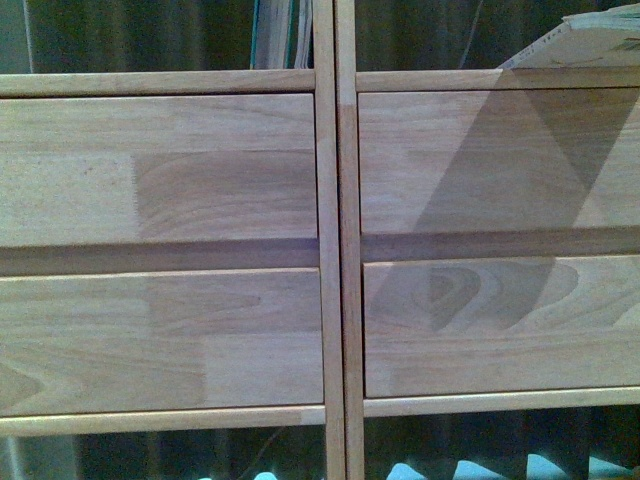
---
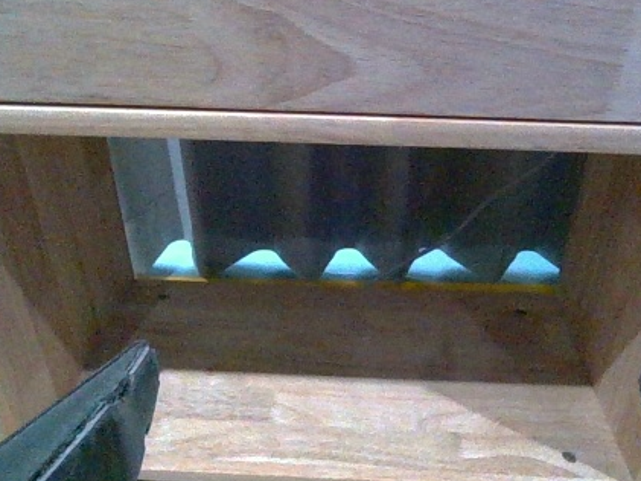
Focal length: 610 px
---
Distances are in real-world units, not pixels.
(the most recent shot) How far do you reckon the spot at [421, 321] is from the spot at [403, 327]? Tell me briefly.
Roughly 1.1 inches in a straight line.
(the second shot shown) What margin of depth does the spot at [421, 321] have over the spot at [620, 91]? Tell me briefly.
Roughly 16.7 inches farther from the camera.
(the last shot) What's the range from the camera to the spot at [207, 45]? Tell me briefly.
The spot at [207, 45] sits about 13.6 inches away.
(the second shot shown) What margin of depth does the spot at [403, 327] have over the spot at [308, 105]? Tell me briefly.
The spot at [403, 327] sits 15.4 inches further back.
